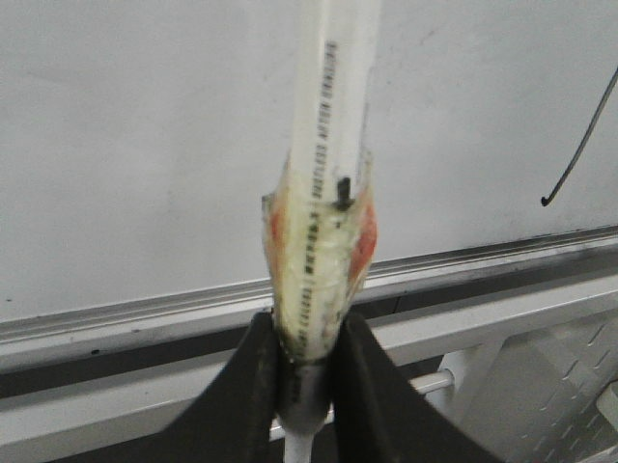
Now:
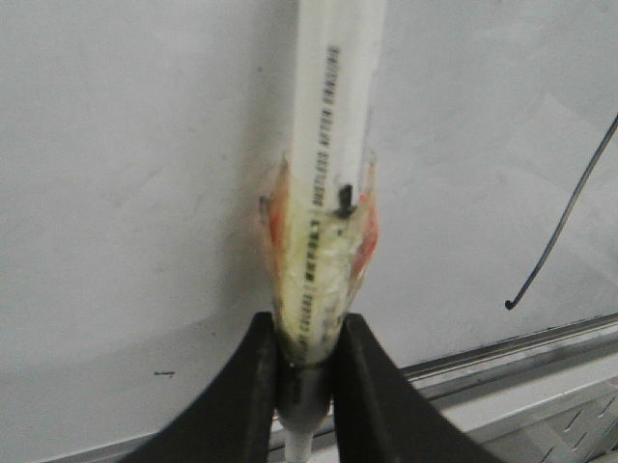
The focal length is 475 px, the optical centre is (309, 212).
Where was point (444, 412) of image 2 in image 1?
[485, 301]
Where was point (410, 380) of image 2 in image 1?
[460, 265]
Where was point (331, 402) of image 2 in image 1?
on the gripper
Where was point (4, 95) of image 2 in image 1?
out of view
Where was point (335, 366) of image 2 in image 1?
on the gripper
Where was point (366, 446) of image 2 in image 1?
on the gripper
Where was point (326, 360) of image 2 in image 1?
on the gripper
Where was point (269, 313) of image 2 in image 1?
on the gripper
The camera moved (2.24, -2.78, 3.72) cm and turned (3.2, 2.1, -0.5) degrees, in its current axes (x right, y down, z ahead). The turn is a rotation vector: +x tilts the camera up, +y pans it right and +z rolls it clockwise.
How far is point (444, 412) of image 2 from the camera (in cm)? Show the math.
In image 1: (485, 301)
Lens distortion: small
Corrected for the turn = (485, 301) rotated by (-3.2, -2.1, 0.5) degrees = (467, 329)
Shift in y = 329 - 412 = -83 px
Pixels from centre = 329 - 212 = 117 px
Depth = (focal length · move down - pixels from centre · move ahead) / shift = (475 · (-2.78) - 117 · 3.72) / (-83) = (-1320.5 - 435.24) / (-83) = -1755.74 / (-83) = 21.2 cm
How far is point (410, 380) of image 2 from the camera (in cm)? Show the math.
In image 1: (460, 265)
Lens distortion: small
Corrected for the turn = (460, 265) rotated by (-3.2, -2.1, 0.5) degrees = (442, 293)
Shift in y = 293 - 380 = -87 px
Pixels from centre = 293 - 212 = 81 px
Depth = (focal length · move down - pixels from centre · move ahead) / shift = (475 · (-2.78) - 81 · 3.72) / (-87) = (-1320.5 - 301.32) / (-87) = -1621.82 / (-87) = 18.6 cm
